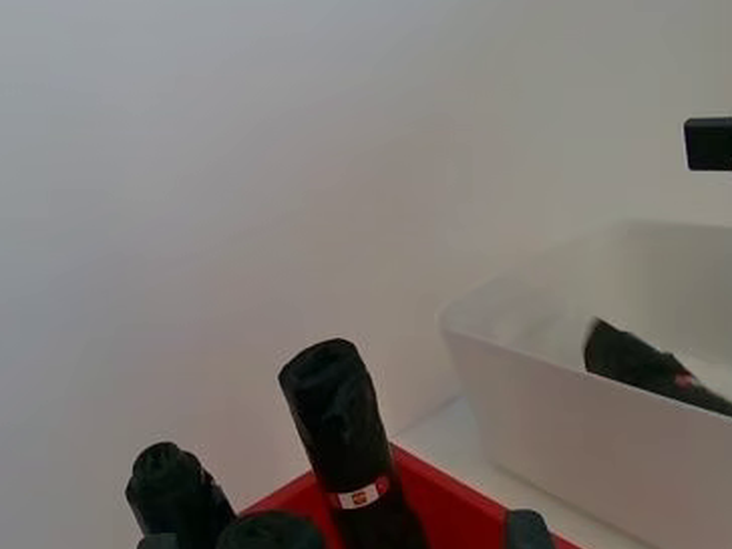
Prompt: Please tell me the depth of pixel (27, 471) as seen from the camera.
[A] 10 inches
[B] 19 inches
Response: B

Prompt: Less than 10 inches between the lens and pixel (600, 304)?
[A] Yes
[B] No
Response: B

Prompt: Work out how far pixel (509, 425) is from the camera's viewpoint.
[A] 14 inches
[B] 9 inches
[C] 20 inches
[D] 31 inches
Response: C

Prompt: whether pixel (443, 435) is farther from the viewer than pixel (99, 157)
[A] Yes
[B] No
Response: A

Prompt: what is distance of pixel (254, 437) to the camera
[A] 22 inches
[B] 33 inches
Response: A

